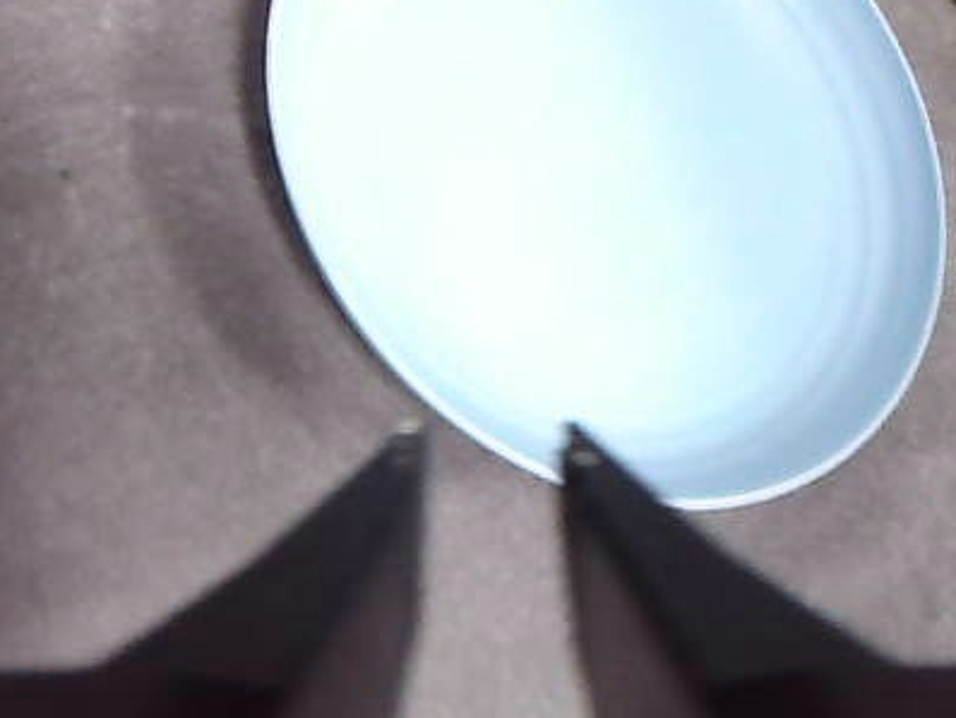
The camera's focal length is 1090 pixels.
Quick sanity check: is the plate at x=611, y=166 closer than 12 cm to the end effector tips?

No.

